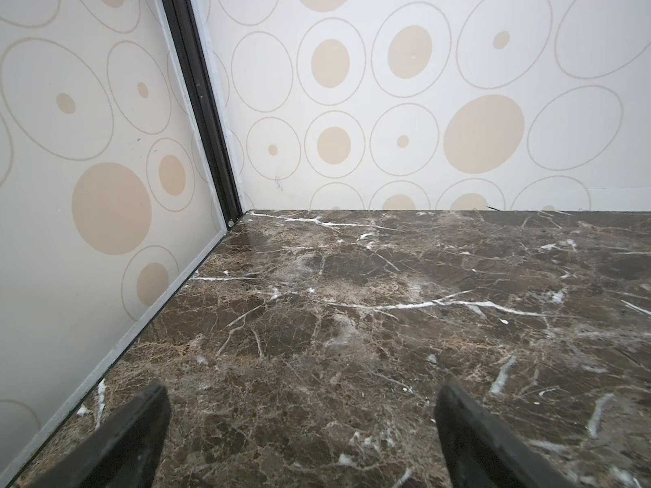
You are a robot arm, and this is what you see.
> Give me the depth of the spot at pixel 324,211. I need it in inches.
19.1 inches.
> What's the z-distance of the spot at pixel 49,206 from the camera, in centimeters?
24.4 centimeters.
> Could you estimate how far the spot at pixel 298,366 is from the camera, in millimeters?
240 millimeters.
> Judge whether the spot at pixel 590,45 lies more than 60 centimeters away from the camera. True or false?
False.
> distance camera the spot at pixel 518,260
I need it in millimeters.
339 millimeters.
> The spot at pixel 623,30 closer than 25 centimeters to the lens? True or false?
False.
